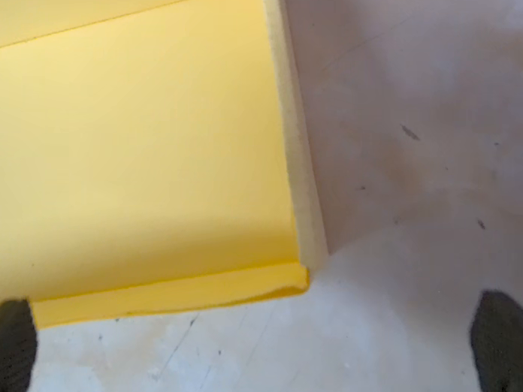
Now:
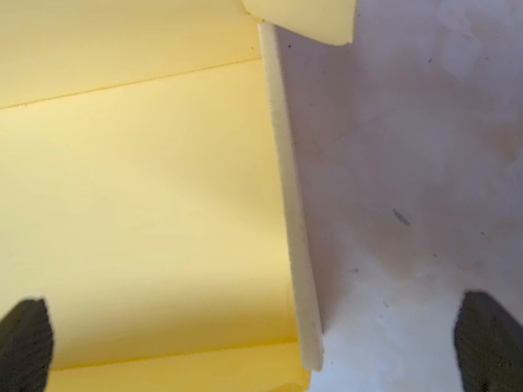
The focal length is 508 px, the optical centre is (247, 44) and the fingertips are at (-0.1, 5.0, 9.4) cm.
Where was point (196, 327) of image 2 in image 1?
[196, 251]
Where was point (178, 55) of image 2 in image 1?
out of view
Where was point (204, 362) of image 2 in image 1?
[203, 282]
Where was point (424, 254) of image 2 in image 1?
[435, 168]
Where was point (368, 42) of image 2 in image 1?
out of view
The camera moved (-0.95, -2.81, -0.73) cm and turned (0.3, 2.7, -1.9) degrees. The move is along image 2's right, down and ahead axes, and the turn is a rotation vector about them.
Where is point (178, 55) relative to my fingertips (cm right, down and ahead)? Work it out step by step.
Match in image 1: out of view, so can't triangulate
Estimated depth ≈ 19.2 cm
Right of the camera = (x - centre x) * depth / focal length = (178 - 247) * 19.2 / 508 = -2.6 cm
Down from the camera = (y - centre y) * depth / focal length = (55 - 44) * 19.2 / 508 = 0.4 cm
From the fingertips = (right, down, depth) - fingertips = (-2.6, 0.4, 19.2) - (-0.1, 5.0, 9.4) = (-2.5, -4.6, 9.8) cm
Between the fingers? no
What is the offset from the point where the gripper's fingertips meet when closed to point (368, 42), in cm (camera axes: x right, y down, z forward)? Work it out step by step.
Match in image 1: out of view, so can't triangulate
Estimated depth ≈ 20.6 cm
Right of the camera = (x - centre x) * depth / focal length = (368 - 247) * 20.6 / 508 = 4.9 cm
Down from the camera = (y - centre y) * depth / focal length = (42 - 44) * 20.6 / 508 = -0.1 cm
From the fingertips = (right, down, depth) - fingertips = (4.9, -0.1, 20.6) - (-0.1, 5.0, 9.4) = (5.0, -5.1, 11.2) cm
Between the fingers? no
